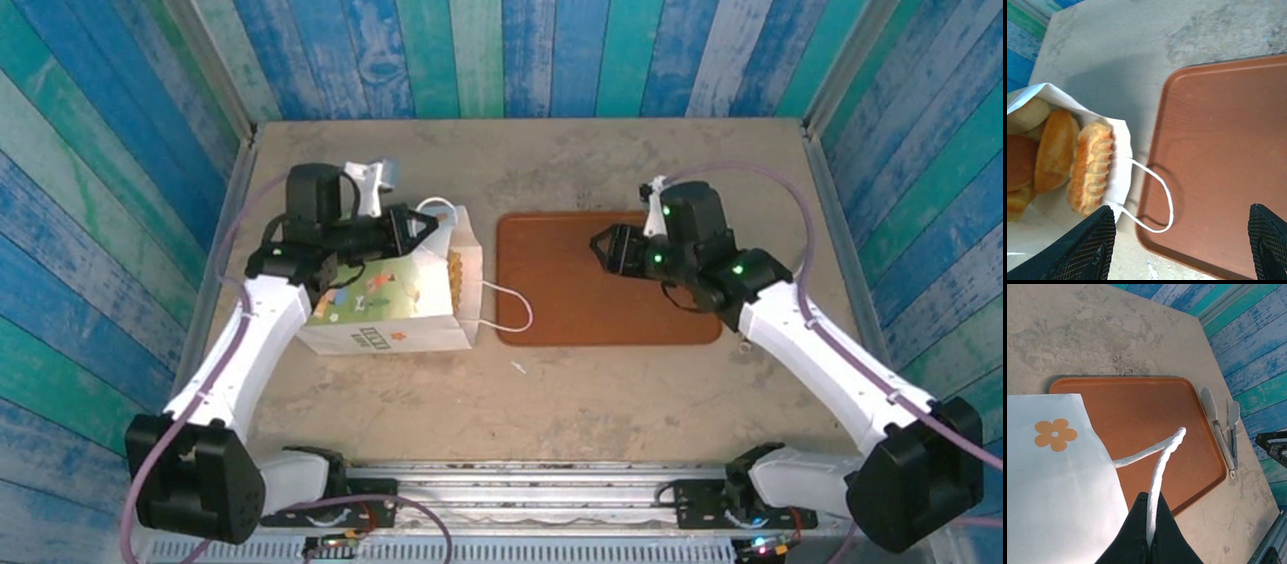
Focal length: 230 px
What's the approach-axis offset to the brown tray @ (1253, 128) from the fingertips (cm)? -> 18.8 centimeters.
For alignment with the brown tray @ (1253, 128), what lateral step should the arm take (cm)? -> Right by 9.0 centimeters.
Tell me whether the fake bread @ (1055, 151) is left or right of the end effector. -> Left.
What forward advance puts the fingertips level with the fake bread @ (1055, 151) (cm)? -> 24.4 centimeters.
